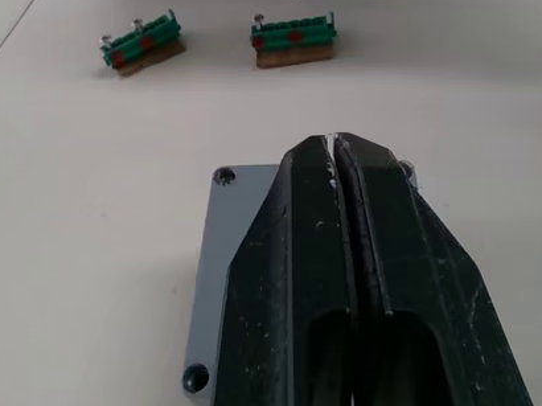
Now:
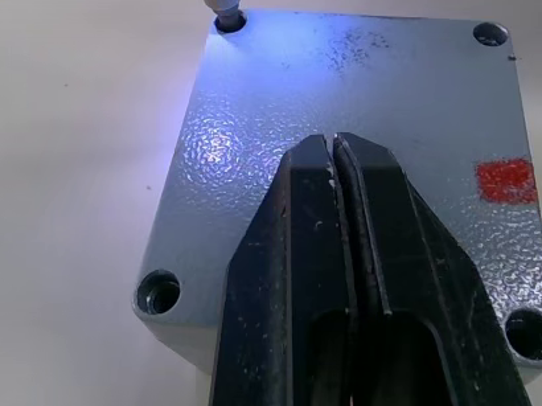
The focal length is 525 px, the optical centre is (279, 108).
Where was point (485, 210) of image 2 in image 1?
hidden
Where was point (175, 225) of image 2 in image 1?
[199, 329]
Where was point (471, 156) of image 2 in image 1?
hidden
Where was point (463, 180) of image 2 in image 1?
hidden
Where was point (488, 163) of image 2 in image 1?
hidden
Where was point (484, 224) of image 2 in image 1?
hidden
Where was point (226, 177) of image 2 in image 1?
hidden
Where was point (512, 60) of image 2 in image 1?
hidden
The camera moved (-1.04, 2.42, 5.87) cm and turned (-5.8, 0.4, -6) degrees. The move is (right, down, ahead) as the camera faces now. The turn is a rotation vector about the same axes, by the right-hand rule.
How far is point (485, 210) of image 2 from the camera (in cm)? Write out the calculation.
Same point in image 1: hidden, so can't triangulate
Depth ≈ 9.7 cm
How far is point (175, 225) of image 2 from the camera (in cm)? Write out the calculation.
Same point in image 1: (199, 329)
Lens distortion: small
Corrected for the turn = (199, 329) rotated by (5.8, -0.4, 6) degrees = (179, 260)
Shift in y = 260 − 225 = 35 px
Pixels from centre = 260 − 108 = 152 px
Depth = (focal length × move down − pixels from centre × move ahead) ÷ shift = (525 × 2.42 − 152 × 5.87) ÷ 35 = (1270.5 − 892.24) ÷ 35 = 378.26 ÷ 35 = 10.8 cm
